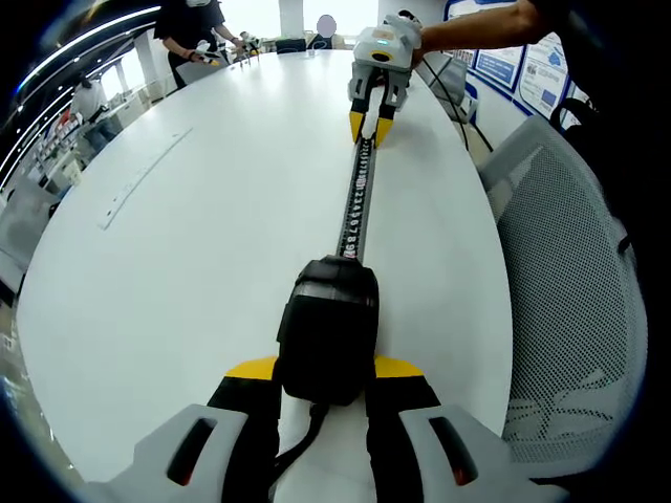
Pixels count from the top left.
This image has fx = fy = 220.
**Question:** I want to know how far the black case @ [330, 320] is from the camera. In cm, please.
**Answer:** About 9.0 centimeters.

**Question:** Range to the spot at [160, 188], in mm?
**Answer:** About 272 millimeters.

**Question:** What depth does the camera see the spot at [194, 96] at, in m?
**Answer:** About 0.560 meters.

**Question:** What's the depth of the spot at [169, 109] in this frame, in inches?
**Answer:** About 20.6 inches.

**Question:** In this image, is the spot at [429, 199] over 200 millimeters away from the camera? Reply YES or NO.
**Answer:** YES.

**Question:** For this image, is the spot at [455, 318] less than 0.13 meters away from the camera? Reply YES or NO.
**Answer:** NO.

